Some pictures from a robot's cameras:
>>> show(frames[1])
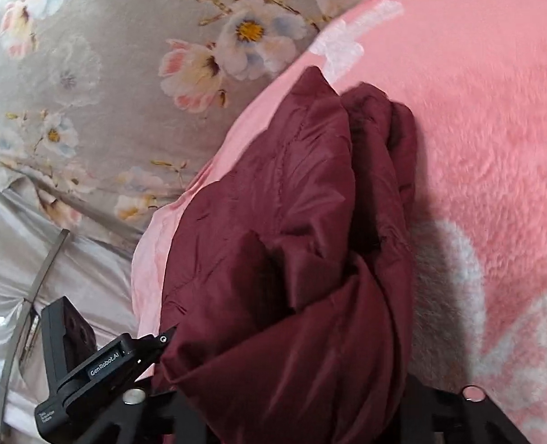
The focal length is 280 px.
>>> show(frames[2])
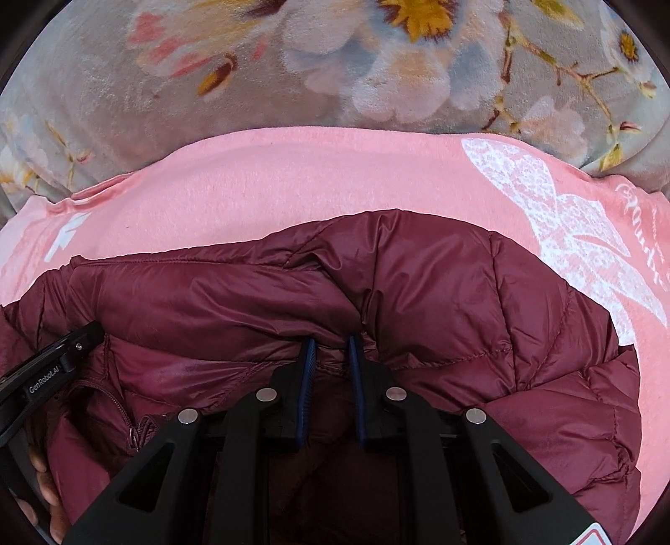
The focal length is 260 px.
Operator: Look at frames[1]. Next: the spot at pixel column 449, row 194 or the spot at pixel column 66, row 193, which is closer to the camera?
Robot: Closer: the spot at pixel column 449, row 194
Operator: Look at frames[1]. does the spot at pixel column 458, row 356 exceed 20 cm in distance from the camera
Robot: No.
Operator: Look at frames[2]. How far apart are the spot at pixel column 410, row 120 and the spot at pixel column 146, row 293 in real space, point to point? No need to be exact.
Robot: The distance is about 28 cm.
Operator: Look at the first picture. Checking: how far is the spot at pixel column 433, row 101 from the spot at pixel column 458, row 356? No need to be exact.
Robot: Around 17 cm.
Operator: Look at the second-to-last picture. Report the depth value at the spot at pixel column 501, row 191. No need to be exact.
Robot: That's 10 cm.
